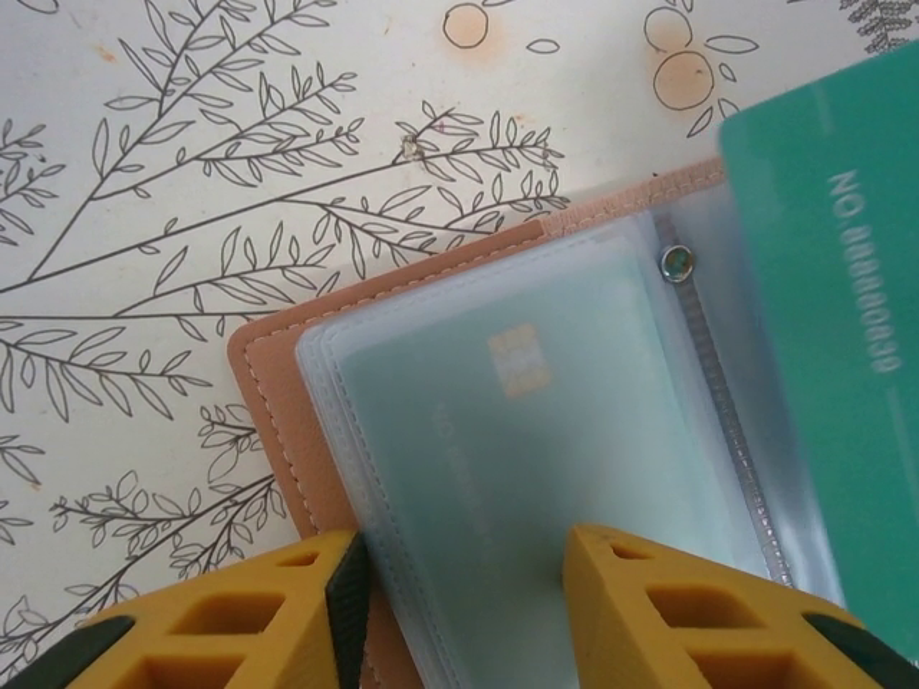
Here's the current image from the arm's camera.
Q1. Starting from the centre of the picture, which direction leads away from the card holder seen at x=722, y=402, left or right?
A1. left

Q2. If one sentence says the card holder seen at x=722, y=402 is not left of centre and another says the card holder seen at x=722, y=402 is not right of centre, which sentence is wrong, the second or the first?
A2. the second

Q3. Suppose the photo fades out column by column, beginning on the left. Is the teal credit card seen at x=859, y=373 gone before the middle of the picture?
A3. no

